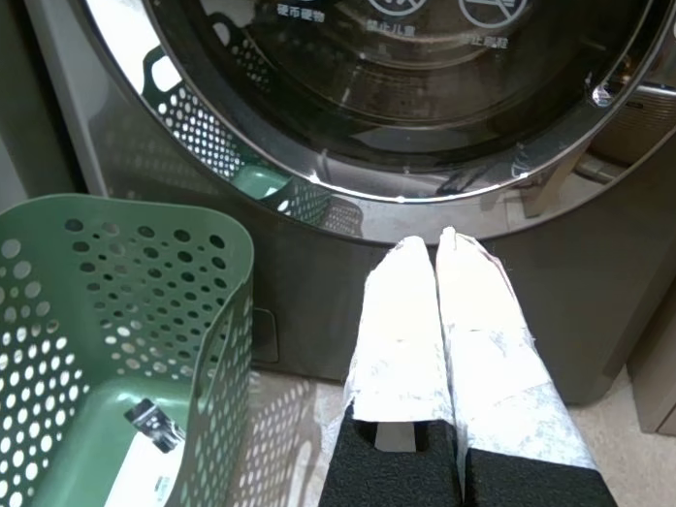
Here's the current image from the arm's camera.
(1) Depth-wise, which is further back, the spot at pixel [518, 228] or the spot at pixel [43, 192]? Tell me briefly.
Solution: Looks like the spot at pixel [43, 192].
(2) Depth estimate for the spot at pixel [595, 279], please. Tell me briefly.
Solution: Looks like 0.682 metres.
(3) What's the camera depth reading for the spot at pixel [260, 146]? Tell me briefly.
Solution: Roughly 0.605 metres.
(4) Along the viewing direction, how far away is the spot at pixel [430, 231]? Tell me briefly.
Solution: Roughly 0.634 metres.
